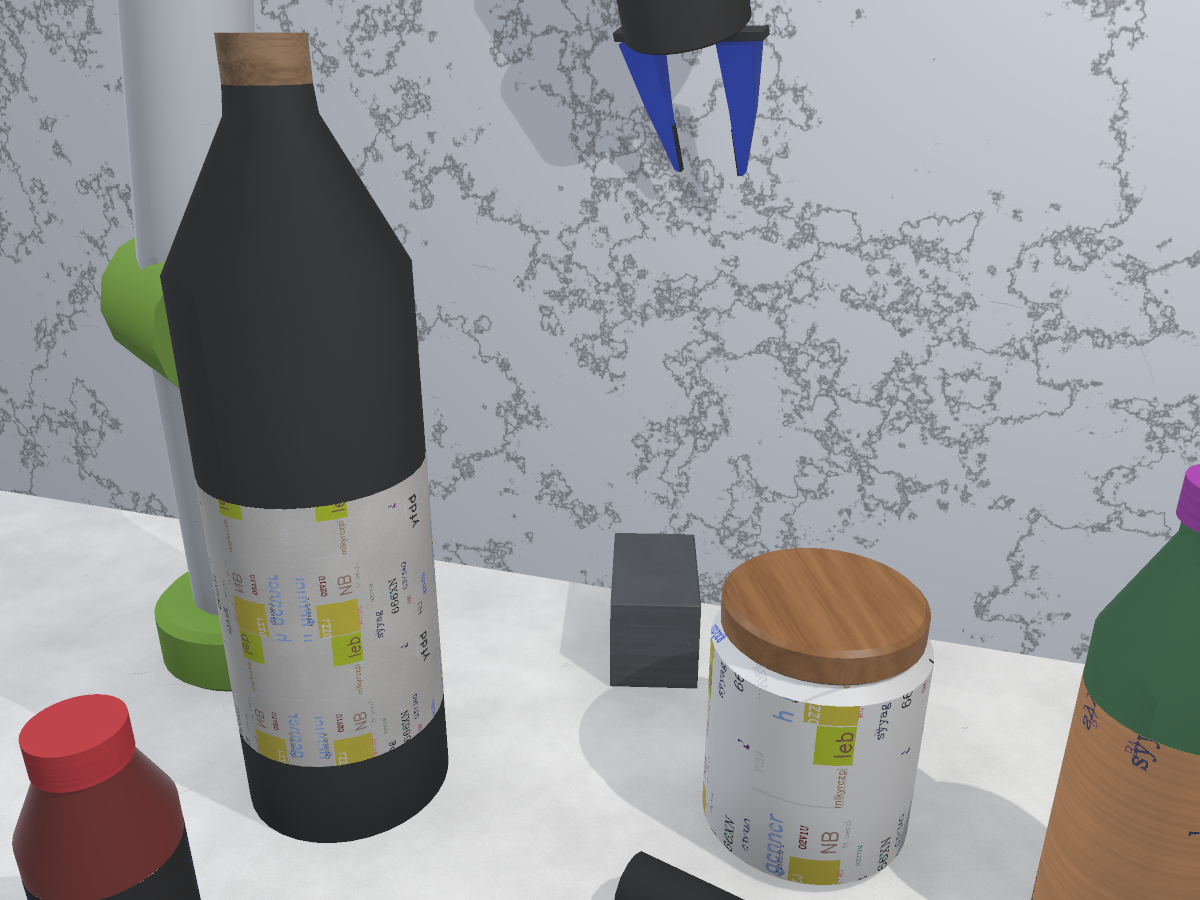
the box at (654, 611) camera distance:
493 millimetres
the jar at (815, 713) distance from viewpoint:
355 millimetres
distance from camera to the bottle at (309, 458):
347 millimetres
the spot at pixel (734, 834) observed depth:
396 millimetres
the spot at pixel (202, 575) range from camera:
502 millimetres
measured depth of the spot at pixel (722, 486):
788 millimetres
